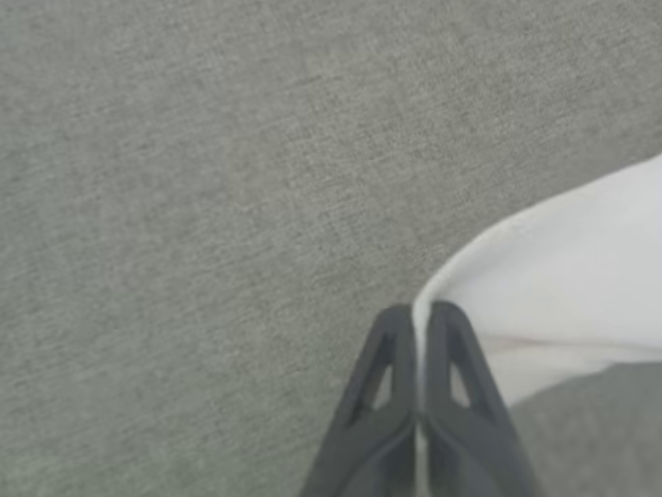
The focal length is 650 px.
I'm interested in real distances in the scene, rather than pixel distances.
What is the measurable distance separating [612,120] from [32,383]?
0.548 feet

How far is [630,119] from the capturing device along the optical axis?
0.18m

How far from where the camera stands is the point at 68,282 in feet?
0.58

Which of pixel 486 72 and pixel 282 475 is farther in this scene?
pixel 486 72

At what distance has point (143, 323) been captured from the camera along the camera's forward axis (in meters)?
0.17

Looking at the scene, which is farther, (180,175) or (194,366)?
(180,175)

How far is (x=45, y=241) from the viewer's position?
0.18 meters

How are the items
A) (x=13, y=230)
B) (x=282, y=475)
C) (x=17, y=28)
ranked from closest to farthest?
(x=282, y=475) < (x=13, y=230) < (x=17, y=28)

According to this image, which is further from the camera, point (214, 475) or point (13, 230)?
point (13, 230)

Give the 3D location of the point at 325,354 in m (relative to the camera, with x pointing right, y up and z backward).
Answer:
(-0.001, -0.026, -0.161)

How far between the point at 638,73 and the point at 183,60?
0.442 ft

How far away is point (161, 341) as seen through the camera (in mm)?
168

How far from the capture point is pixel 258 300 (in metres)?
0.17

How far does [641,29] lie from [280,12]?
0.364 ft

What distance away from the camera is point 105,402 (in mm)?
163

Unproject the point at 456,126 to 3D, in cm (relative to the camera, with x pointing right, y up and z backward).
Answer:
(3.5, 3.5, -18.1)

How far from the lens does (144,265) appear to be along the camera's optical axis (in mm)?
176

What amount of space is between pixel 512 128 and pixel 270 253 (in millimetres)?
75

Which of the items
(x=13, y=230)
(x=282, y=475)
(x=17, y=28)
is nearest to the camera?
(x=282, y=475)

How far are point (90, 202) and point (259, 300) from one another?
2.15 inches

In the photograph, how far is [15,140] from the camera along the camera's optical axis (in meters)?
0.20

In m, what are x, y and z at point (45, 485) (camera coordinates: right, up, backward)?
(-0.065, -0.055, -0.158)

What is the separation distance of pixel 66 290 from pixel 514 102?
0.13 m
